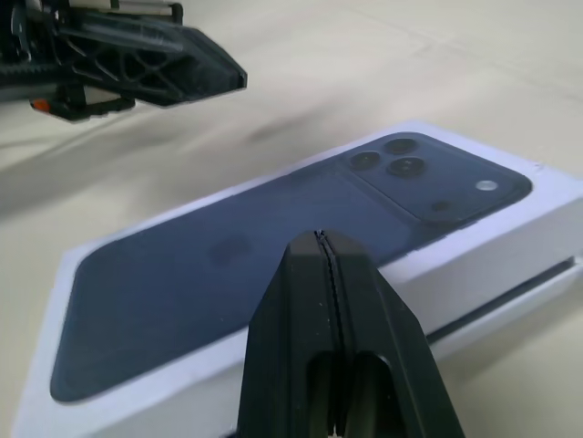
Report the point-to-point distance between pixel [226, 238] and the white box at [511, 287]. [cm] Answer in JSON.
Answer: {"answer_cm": 9.4}
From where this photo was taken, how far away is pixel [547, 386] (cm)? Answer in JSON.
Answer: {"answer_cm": 10.6}
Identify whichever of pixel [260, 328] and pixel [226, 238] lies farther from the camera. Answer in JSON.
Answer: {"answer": "pixel [226, 238]"}
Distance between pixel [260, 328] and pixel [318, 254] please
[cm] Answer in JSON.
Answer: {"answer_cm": 2.2}
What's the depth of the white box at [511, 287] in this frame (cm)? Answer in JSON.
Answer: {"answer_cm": 11.2}
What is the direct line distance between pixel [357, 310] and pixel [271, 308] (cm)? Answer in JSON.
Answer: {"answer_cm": 1.7}
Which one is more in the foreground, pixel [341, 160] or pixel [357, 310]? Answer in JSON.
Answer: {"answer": "pixel [357, 310]"}
